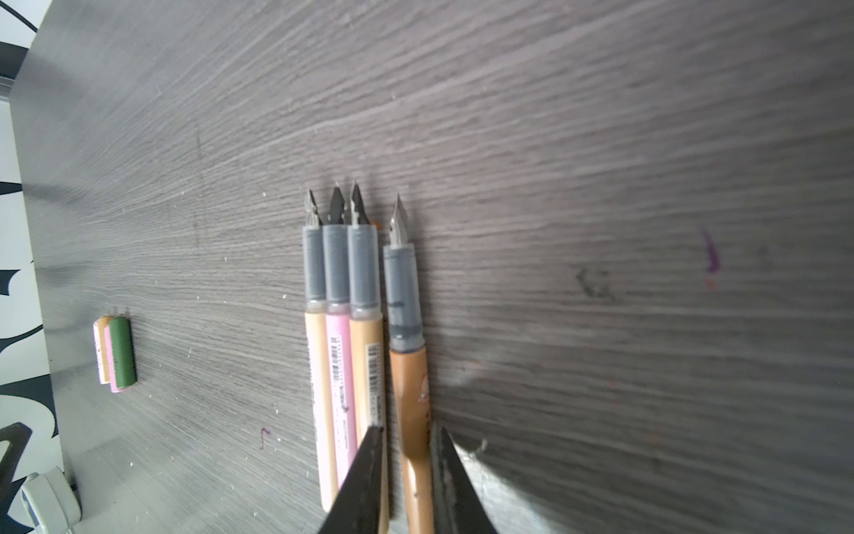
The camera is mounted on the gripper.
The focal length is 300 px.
[INFO] the brown pen at 411,383 depth along approach from the fingertips: 10 millimetres
[INFO] in-hand camera vertical offset from the gripper's centerline to the brown pen at 411,383: up: 13 millimetres
